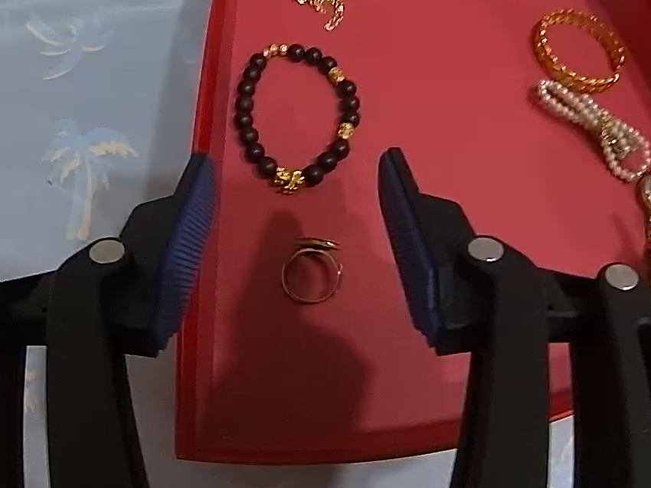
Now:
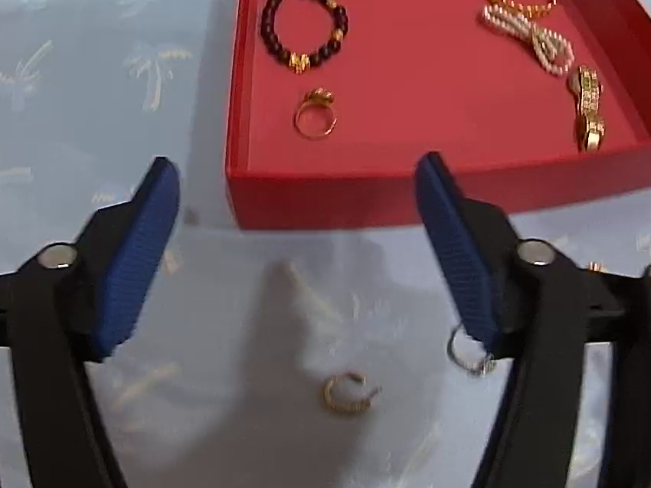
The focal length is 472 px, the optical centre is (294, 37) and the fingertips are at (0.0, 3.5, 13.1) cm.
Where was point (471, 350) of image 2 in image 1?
out of view
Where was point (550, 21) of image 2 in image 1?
[614, 97]
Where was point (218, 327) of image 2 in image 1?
out of view
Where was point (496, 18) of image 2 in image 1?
[556, 98]
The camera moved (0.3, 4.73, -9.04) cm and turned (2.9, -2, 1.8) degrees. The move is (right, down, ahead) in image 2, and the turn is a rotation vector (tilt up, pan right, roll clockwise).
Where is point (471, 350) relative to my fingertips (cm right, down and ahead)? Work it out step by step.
Same point in image 1: out of view, so can't triangulate
Estimated depth ≈ 14.5 cm
Right of the camera ≈ 6.9 cm
Down from the camera ≈ 12.2 cm
Offset = (right, down, depth) - fingertips = (6.9, 12.2, 14.5) - (0.0, 3.5, 13.1) = (6.9, 8.7, 1.4) cm
Would the fingertips close on that exact spot? no
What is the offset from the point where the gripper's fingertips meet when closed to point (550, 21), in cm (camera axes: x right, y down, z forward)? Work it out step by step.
Same point in image 1: (614, 97)
Lens distortion: too large to triangulate
Estimated depth ≈ 29.2 cm
Right of the camera ≈ 17.7 cm
Down from the camera ≈ -1.1 cm
Offset = (right, down, depth) - fingertips = (17.7, -1.1, 29.2) - (0.0, 3.5, 13.1) = (17.7, -4.6, 16.1) cm
Would the fingertips close on that exact spot? no
